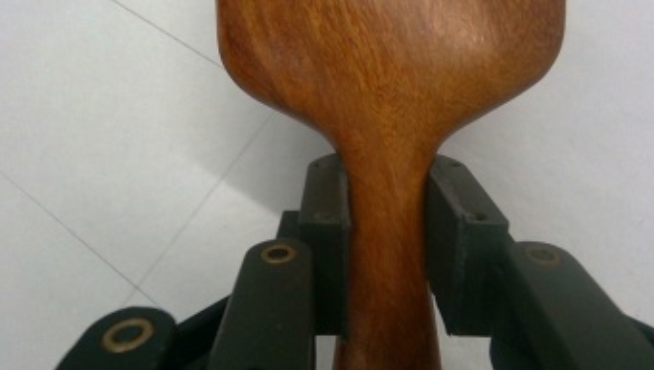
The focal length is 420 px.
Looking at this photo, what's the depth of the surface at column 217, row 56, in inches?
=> 7.4 in
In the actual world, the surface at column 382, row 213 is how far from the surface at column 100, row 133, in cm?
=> 15.2 cm
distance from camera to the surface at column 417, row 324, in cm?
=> 8.6 cm
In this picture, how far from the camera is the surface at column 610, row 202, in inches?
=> 5.9 in
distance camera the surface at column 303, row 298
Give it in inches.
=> 2.4 in
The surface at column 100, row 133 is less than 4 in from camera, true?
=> Nope
